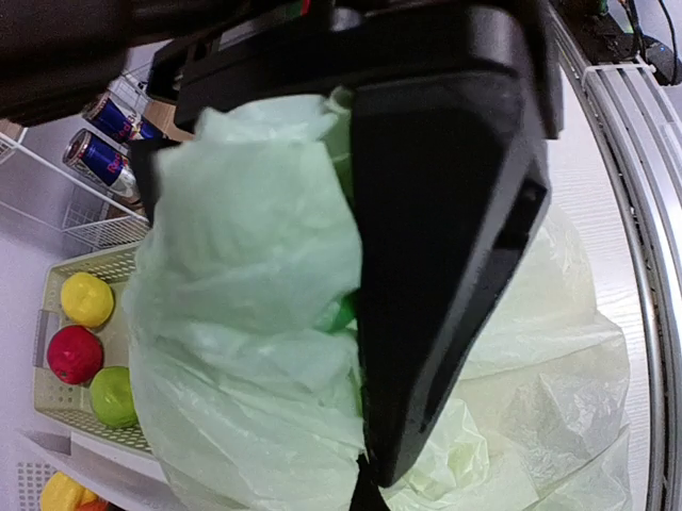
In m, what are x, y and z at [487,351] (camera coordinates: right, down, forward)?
(0.115, 0.075, 0.244)

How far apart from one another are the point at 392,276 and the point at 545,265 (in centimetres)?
27.7

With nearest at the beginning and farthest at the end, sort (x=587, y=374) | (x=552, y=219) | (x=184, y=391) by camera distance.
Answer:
(x=184, y=391) < (x=587, y=374) < (x=552, y=219)

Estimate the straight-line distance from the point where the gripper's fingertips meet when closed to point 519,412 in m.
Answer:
0.21

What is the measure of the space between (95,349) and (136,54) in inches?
21.57

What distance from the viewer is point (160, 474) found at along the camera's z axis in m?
0.33

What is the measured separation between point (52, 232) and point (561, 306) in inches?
26.60

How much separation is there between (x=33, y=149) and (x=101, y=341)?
1.065 feet

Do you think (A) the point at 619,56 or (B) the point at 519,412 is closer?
(B) the point at 519,412

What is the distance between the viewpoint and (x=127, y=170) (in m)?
0.42

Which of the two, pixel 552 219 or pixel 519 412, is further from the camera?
pixel 552 219

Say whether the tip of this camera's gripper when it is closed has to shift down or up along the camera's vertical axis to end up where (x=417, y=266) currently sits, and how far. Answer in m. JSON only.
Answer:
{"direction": "up", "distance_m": 0.050}

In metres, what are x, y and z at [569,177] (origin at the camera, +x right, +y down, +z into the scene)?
(0.225, -0.069, 0.288)

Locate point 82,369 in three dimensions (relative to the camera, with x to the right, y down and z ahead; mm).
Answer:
(-318, 153, 372)

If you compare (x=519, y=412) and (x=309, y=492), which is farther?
(x=519, y=412)

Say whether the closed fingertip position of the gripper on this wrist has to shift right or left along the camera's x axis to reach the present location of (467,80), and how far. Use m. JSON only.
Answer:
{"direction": "right", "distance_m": 0.017}

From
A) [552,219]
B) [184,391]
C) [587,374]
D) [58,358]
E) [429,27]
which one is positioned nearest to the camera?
[429,27]

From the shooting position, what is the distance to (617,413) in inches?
8.24

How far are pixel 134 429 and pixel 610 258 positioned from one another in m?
0.52

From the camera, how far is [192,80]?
2.95 inches

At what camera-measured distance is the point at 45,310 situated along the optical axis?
394mm

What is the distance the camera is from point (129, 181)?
1.394ft

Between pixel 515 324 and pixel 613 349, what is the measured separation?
96mm

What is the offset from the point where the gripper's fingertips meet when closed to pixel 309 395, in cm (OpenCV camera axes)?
(-0.4, -2.6, -3.0)

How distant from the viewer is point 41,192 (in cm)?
44.5

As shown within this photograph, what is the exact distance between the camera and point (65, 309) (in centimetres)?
38.7

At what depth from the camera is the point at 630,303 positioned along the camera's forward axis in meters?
0.23
